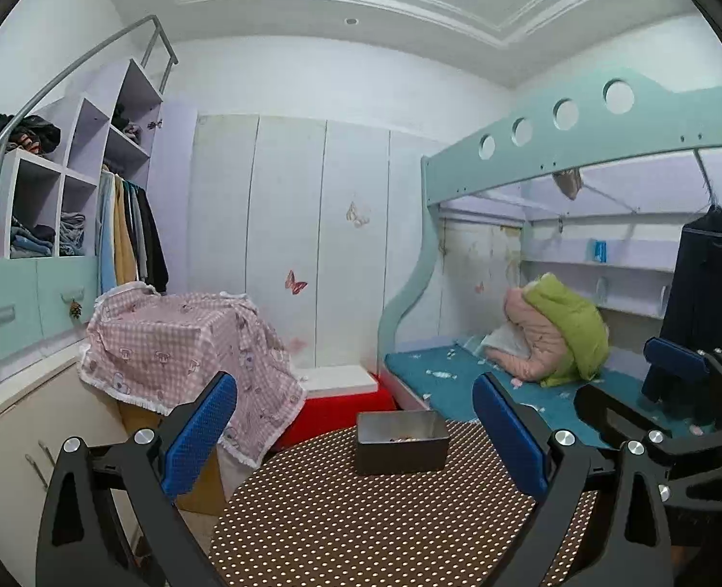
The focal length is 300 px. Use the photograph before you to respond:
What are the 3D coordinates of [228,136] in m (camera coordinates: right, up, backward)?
(-0.744, 0.886, -1.387)

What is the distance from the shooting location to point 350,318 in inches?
67.71

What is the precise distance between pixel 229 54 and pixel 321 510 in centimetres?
220.3

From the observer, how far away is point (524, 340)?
141.8 cm

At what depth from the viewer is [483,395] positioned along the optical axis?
0.337 ft

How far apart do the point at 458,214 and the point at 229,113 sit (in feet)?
5.12

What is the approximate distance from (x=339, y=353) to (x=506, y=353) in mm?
964

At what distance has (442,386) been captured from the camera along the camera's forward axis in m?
1.33

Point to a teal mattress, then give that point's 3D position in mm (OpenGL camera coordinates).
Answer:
(538, 396), at (828, -481, -1145)

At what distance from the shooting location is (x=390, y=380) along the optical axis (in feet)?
5.28

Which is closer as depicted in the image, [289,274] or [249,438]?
[249,438]

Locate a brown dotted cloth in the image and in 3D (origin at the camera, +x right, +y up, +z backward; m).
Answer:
(354, 535), at (-0.006, -0.299, -0.276)

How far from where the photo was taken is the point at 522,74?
66.01 inches

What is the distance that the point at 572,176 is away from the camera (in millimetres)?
825

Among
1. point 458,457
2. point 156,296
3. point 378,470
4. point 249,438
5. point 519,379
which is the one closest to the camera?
point 378,470

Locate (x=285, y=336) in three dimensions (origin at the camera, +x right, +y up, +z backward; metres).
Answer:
(-0.426, -0.244, -1.623)

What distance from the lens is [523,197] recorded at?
6.459 feet

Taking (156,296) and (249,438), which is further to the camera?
(156,296)

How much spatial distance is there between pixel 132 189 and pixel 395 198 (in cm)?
144.6

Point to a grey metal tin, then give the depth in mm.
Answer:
(401, 442), 394 mm
